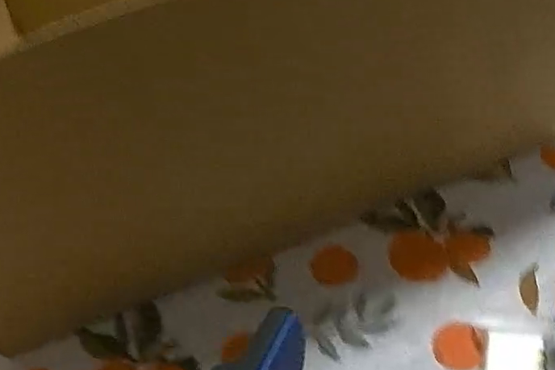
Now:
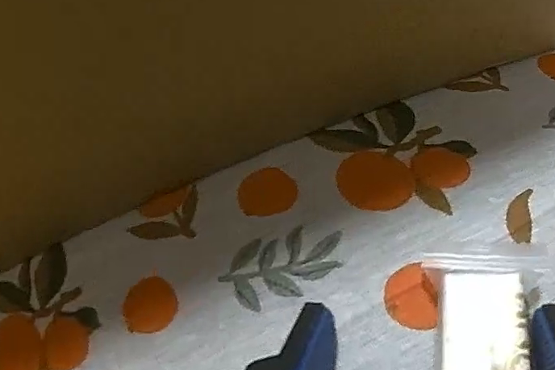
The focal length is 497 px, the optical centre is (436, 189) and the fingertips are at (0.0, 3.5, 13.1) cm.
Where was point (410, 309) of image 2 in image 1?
[453, 356]
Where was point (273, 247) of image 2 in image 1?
[344, 309]
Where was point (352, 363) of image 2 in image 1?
out of view
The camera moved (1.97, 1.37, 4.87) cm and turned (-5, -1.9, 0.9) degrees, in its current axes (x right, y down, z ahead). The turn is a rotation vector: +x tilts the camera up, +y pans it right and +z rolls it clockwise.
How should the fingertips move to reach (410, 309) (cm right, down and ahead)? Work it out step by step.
In image 1: (453, 356)
Lens distortion: small
With the camera's turn undone = (453, 356) rotated by (5, 1.9, -0.9) degrees = (471, 309)
Parallax in x = 471 - 410 = 61 px
Pixels from centre = 471 - 436 = 35 px
Depth = (focal length * move right - pixels from centre * move ahead) / parallax = (497 * 1.97 - 35 * 4.87) / 61 = (979.09 - 170.45) / 61 = 808.64 / 61 = 13.3 cm
Right of the camera = (x - centre x) * depth / focal length = (410 - 436) * 13.3 / 497 = -0.7 cm
Down from the camera = (y - centre y) * depth / focal length = (309 - 189) * 13.3 / 497 = 3.2 cm
Offset = (right, down, depth) - fingertips = (-0.7, 3.2, 13.3) - (0.0, 3.5, 13.1) = (-0.7, -0.3, 0.2) cm
Between the fingers? yes
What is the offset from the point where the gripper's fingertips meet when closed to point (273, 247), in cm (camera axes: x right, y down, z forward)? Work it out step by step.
In image 1: (344, 309)
Lens distortion: small
With the camera's turn undone = (344, 309) rotated by (5, 1.9, -0.9) degrees = (364, 265)
Parallax in x = 364 - 273 = 91 px
Pixels from centre = 364 - 436 = -72 px
Depth = (focal length * move right - pixels from centre * move ahead) / parallax = (497 * 1.97 - (-72) * 4.87) / 91 = (979.09 - (-350.64)) / 91 = 1329.73 / 91 = 14.6 cm
Right of the camera ~ -5.0 cm
Down from the camera ~ 1.8 cm
Offset = (right, down, depth) - fingertips = (-5.0, 1.8, 14.6) - (0.0, 3.5, 13.1) = (-5.0, -1.7, 1.5) cm
Between the fingers? no
